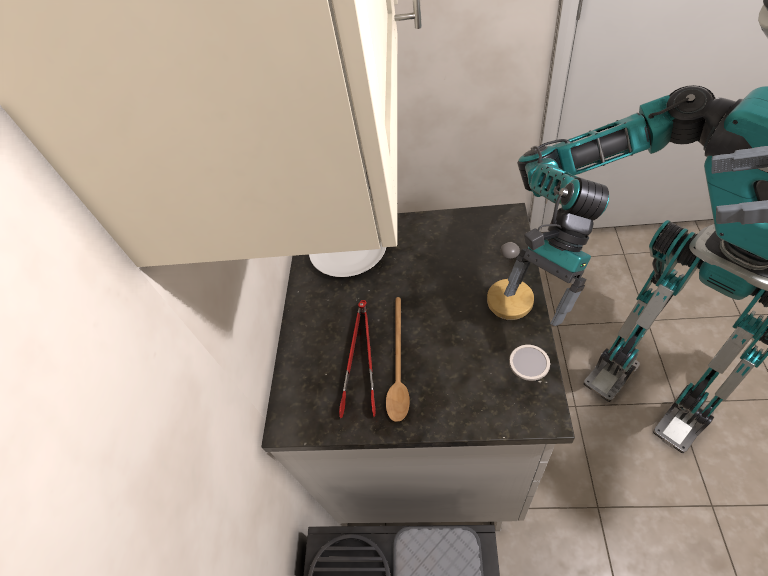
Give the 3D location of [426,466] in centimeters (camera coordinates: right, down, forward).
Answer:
(9.4, 39.5, 110.6)

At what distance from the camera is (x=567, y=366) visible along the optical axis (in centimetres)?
196.8

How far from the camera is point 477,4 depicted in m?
1.558

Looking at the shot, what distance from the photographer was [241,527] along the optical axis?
0.885 m

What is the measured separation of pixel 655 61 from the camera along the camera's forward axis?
1.693 meters

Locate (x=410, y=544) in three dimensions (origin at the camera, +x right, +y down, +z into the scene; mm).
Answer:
(58, 563, 1098)

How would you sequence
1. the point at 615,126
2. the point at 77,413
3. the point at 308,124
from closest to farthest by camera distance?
the point at 308,124 → the point at 77,413 → the point at 615,126

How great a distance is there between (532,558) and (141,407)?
4.720 ft

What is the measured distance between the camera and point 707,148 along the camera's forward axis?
99.0 centimetres

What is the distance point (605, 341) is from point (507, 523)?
819 mm

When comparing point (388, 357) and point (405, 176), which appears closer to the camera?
point (388, 357)

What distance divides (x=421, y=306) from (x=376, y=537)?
0.530 metres

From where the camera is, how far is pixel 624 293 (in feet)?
6.986

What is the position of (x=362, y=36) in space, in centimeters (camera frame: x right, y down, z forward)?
(-1.7, -20.0, 39.7)

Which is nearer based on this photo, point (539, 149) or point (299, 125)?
point (299, 125)

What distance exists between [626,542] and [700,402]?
55.5 centimetres

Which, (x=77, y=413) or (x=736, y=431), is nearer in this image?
(x=77, y=413)

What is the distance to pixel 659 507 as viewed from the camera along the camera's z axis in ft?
5.369

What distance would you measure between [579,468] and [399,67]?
5.000ft

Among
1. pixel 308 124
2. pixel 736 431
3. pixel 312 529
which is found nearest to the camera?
pixel 308 124

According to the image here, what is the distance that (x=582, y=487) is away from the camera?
5.586 feet

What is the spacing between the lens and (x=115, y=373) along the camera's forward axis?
0.577 meters

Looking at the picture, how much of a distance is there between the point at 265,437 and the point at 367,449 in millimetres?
207
